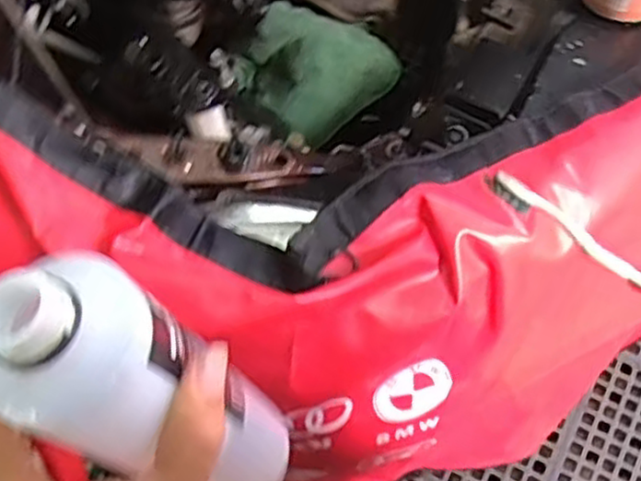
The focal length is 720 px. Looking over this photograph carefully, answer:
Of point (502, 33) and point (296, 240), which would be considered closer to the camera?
point (296, 240)

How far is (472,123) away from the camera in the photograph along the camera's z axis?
2.587 feet

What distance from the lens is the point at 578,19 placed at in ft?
2.720

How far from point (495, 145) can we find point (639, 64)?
0.647ft

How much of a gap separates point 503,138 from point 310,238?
0.227m

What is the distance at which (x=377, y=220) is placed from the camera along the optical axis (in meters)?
0.638

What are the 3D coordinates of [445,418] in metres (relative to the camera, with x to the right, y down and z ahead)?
(0.132, 0.189, 0.759)

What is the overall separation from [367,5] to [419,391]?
490mm

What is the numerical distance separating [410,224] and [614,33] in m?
0.382

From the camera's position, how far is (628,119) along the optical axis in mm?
723

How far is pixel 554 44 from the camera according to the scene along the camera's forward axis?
0.817m

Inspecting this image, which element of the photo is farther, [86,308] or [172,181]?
[172,181]

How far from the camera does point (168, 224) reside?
0.611 m

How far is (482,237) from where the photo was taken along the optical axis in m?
0.639

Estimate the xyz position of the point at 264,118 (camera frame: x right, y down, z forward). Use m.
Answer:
(-0.070, -0.154, 0.912)

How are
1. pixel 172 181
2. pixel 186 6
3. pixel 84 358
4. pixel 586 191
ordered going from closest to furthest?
pixel 84 358
pixel 172 181
pixel 586 191
pixel 186 6

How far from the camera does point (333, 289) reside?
1.937ft

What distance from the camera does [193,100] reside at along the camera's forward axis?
72.7 cm

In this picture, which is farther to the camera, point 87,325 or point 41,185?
point 41,185

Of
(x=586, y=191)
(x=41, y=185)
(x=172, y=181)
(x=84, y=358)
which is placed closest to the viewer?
(x=84, y=358)

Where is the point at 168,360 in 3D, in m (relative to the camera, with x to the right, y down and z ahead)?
(-0.056, 0.044, 0.263)

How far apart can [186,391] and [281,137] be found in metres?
0.618

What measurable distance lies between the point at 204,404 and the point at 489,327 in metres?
0.479
